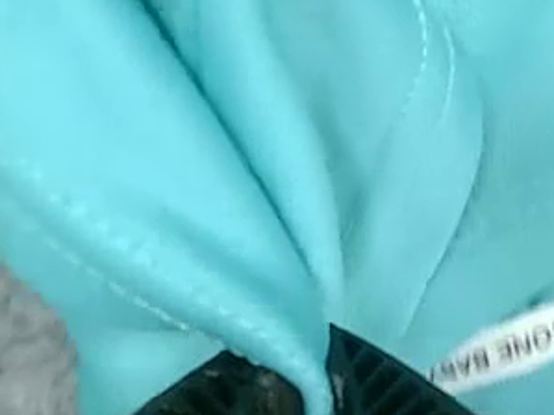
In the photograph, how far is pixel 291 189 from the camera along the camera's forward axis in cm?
12.8

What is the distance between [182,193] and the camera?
123 millimetres

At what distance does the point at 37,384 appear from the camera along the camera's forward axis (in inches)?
6.82

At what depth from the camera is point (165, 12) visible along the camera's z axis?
127mm

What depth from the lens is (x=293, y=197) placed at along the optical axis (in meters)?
0.128

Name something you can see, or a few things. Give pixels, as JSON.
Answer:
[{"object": "teal shirt", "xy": [330, 84]}]

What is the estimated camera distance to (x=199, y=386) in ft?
0.373

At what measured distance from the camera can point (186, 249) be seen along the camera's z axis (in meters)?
0.123

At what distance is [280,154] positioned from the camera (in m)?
0.127
